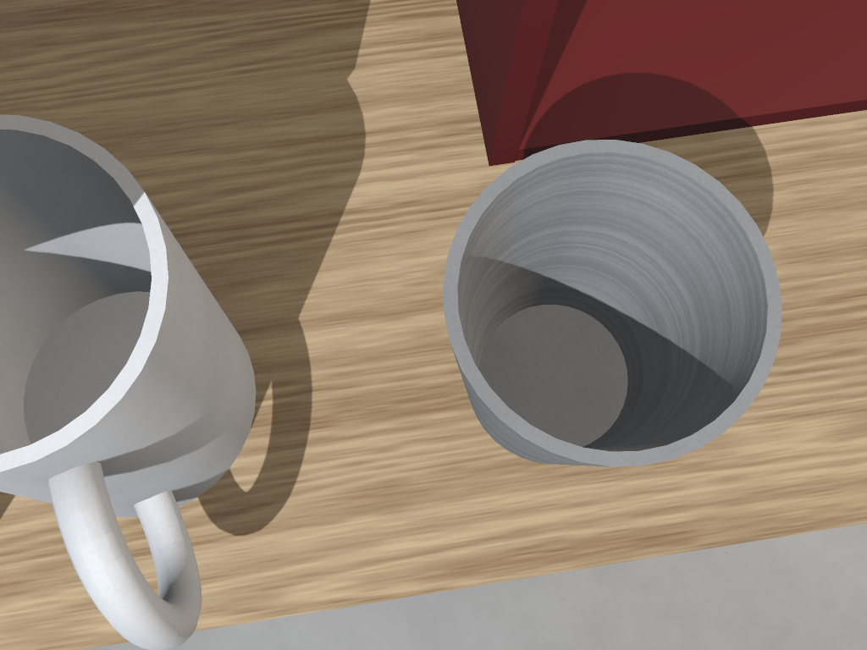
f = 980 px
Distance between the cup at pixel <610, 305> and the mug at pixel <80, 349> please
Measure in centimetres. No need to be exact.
15

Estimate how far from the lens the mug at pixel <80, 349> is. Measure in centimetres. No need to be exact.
28

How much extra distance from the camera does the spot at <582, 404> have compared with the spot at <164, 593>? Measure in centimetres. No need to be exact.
5

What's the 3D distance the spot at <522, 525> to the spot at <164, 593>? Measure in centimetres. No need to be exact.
10

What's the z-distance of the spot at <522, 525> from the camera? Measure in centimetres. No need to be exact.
28

